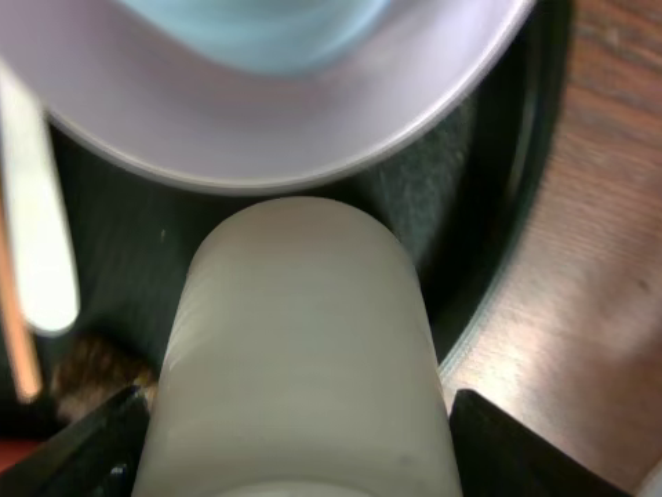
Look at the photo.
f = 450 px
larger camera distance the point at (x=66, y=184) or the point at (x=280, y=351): the point at (x=66, y=184)
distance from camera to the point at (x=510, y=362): 7 inches
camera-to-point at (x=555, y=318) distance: 7 inches
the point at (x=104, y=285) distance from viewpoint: 6 inches
